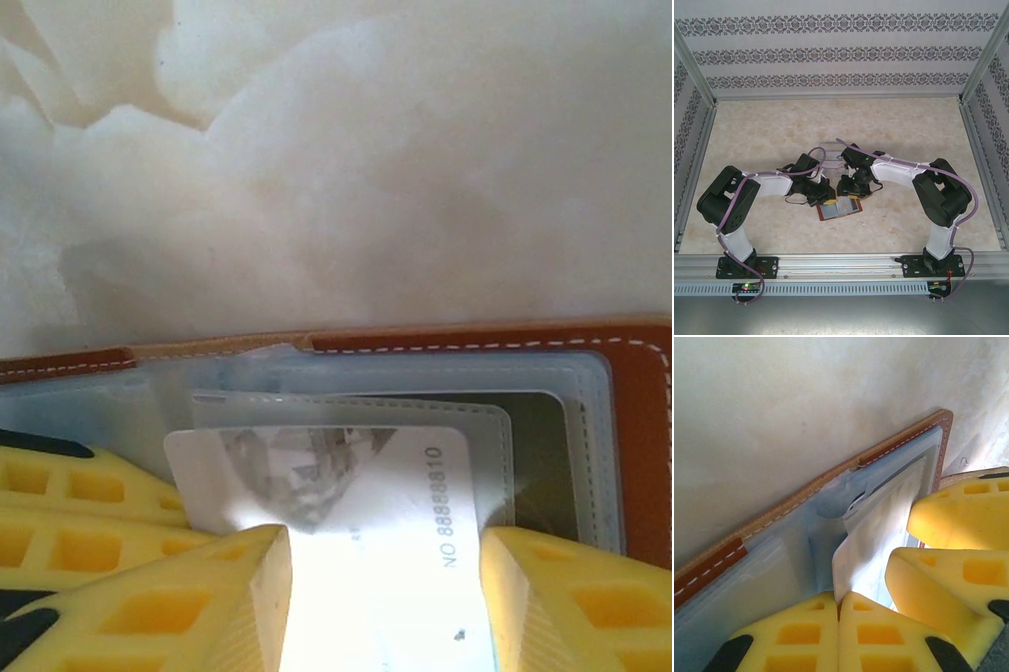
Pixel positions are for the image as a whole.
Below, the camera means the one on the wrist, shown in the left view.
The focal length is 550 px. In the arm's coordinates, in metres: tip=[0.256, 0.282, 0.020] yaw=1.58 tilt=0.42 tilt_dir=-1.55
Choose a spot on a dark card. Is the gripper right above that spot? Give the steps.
Dark card: at (542, 448)
Going straight down, the gripper lands at: (397, 540)
Offset right in the picture ≈ 0.021 m
Offset up in the picture ≈ 0.023 m
Picture right, in the arm's axes = (cos(yaw), sin(yaw)) = (cos(1.58), sin(1.58)) = (-0.009, 1.000)
Picture up, in the arm's axes = (-sin(yaw), cos(yaw)) = (-1.000, -0.009)
Move = offset right × picture right + offset up × picture up = 0.021 × (-0.009, 1.000) + 0.023 × (-1.000, -0.009) = (-0.023, 0.021) m
Goal = tip + move = (0.256, 0.282) + (-0.023, 0.021) = (0.233, 0.303) m
Distance to move = √((-0.023)² + 0.021²) = 0.031 m
Lined up (within 0.02 m)? 0.031 ≥ 0.02, so no
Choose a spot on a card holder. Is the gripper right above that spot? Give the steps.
Card holder: at (648, 420)
Going straight down, the gripper lands at: (397, 540)
Offset right in the picture ≈ 0.034 m
Offset up in the picture ≈ 0.029 m
Picture right, in the arm's axes = (cos(yaw), sin(yaw)) = (cos(1.58), sin(1.58)) = (-0.009, 1.000)
Picture up, in the arm's axes = (-sin(yaw), cos(yaw)) = (-1.000, -0.009)
Move = offset right × picture right + offset up × picture up = 0.034 × (-0.009, 1.000) + 0.029 × (-1.000, -0.009) = (-0.029, 0.034) m
Goal = tip + move = (0.256, 0.282) + (-0.029, 0.034) = (0.227, 0.316) m
Distance to move = √((-0.029)² + 0.034²) = 0.045 m
Lined up (within 0.02 m)? 0.045 ≥ 0.02, so no
